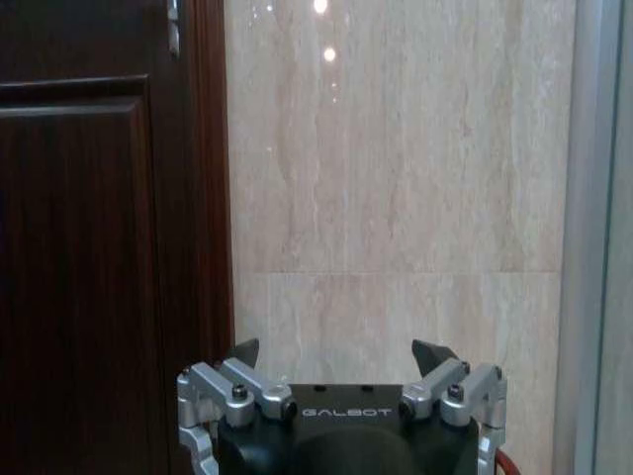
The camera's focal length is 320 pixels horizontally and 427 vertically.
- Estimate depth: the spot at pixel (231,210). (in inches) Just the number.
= 19.6
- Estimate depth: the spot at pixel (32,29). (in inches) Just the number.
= 23.5
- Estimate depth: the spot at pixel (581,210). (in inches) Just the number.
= 17.7
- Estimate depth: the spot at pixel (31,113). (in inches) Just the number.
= 24.0
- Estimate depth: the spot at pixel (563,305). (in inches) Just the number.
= 18.8
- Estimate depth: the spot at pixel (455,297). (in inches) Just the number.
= 19.4
